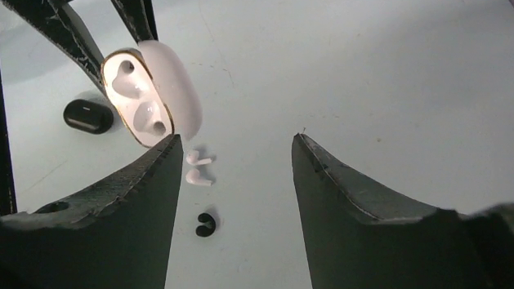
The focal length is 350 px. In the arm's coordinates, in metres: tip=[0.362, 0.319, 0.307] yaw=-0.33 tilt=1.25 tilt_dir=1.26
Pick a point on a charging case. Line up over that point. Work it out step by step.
Charging case: pixel (147, 82)
Going straight down, the gripper lands at: (250, 200)
Error right in the image ≈ -0.045 m
Error up in the image ≈ 0.031 m
Image right, in the arm's axes = (cos(yaw), sin(yaw)) = (cos(-0.33), sin(-0.33)) = (0.946, -0.324)
Image up, in the arm's axes = (-sin(yaw), cos(yaw)) = (0.324, 0.946)
Move = error right × image right + error up × image up = -0.045 × (0.946, -0.324) + 0.031 × (0.324, 0.946) = (-0.033, 0.044) m
Goal = tip + move = (0.362, 0.319) + (-0.033, 0.044) = (0.329, 0.363) m
Length of the move = √((-0.033)² + 0.044²) = 0.055 m
Lined up to begin with (within 0.02 m)? 0.055 ≥ 0.02, so no
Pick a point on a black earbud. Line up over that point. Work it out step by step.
Black earbud: pixel (205, 231)
Going straight down, the gripper lands at: (250, 200)
Error right in the image ≈ -0.051 m
Error up in the image ≈ -0.036 m
Image right, in the arm's axes = (cos(yaw), sin(yaw)) = (cos(-0.33), sin(-0.33)) = (0.946, -0.324)
Image up, in the arm's axes = (-sin(yaw), cos(yaw)) = (0.324, 0.946)
Move = error right × image right + error up × image up = -0.051 × (0.946, -0.324) + (-0.036) × (0.324, 0.946) = (-0.060, -0.018) m
Goal = tip + move = (0.362, 0.319) + (-0.060, -0.018) = (0.302, 0.301) m
Length of the move = √((-0.060)² + (-0.018)²) = 0.063 m
Lined up to begin with (within 0.02 m)? 0.063 ≥ 0.02, so no
